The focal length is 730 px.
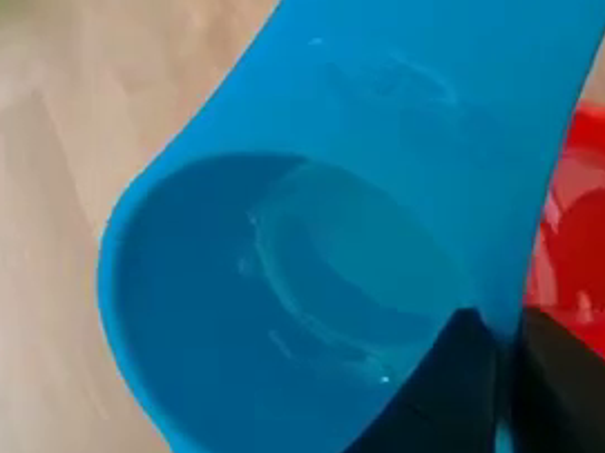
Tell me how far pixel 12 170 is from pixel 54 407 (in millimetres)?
119

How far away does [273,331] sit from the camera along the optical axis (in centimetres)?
13.2

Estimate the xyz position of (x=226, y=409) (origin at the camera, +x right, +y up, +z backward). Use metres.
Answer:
(-0.012, -0.031, -0.125)

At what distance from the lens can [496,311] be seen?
0.098 metres

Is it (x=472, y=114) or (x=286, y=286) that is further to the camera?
(x=286, y=286)

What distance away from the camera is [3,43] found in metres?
0.391

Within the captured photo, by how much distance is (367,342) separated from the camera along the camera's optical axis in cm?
13.0

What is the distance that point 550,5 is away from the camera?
0.327 ft

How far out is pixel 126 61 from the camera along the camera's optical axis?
34.9cm

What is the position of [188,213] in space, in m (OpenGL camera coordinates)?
(-0.018, 0.002, -0.122)

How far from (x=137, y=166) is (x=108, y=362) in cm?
9.3

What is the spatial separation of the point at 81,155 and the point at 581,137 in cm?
24.6

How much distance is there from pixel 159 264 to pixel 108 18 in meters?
0.260

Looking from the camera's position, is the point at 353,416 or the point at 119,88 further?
the point at 119,88

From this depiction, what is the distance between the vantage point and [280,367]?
0.426 feet

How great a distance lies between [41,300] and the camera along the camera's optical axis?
0.383m

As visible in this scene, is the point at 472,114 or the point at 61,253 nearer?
the point at 472,114
